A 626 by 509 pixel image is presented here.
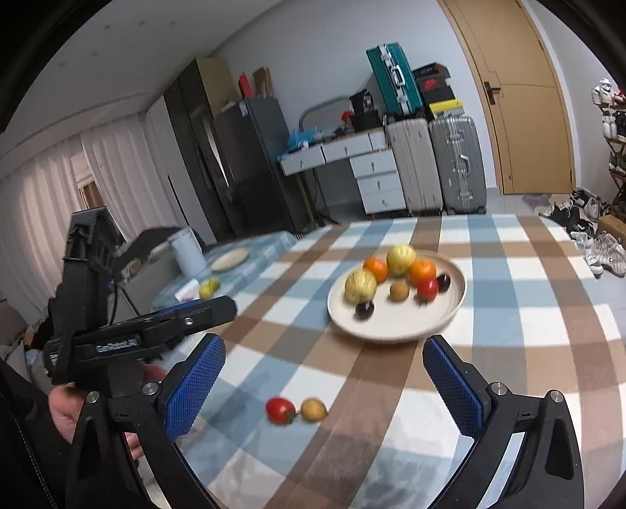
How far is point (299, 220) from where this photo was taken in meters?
2.40

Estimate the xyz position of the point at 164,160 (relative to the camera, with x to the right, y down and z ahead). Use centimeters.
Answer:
(-230.9, -159.9, 264.9)

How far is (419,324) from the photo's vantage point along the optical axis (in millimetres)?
287

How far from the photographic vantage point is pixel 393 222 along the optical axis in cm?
61.8

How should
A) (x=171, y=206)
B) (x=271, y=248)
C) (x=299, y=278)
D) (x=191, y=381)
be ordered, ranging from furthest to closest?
1. (x=171, y=206)
2. (x=271, y=248)
3. (x=299, y=278)
4. (x=191, y=381)

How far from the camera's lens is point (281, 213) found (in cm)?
235.0

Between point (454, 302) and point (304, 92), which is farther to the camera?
point (304, 92)

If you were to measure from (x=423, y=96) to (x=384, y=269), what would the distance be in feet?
6.07

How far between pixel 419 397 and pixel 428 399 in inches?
0.41

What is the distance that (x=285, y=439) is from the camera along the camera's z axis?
0.20m

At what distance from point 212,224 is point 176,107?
175.3 cm

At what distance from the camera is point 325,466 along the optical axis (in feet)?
0.55

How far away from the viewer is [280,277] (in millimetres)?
542

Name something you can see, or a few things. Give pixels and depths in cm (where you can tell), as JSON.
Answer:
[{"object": "cream plate", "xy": [395, 329]}, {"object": "white bucket", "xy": [188, 253], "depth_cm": 108.7}, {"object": "small brown fruit", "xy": [313, 409], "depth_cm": 21.1}, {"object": "loose red tomato", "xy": [280, 409], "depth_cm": 21.7}]

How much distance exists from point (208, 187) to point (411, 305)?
299.0 centimetres

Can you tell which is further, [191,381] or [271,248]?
[271,248]

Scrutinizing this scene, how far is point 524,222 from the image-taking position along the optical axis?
1.319 ft

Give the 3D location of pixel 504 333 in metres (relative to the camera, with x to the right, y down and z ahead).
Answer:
(0.215, 0.075, 0.220)
